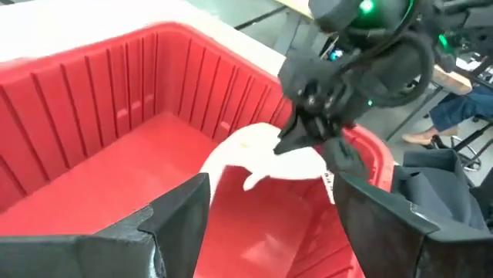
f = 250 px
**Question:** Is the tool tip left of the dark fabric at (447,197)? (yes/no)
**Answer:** yes

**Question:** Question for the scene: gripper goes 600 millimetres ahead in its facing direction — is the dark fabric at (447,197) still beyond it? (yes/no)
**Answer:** no

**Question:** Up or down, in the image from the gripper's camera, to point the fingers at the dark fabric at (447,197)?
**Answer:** down

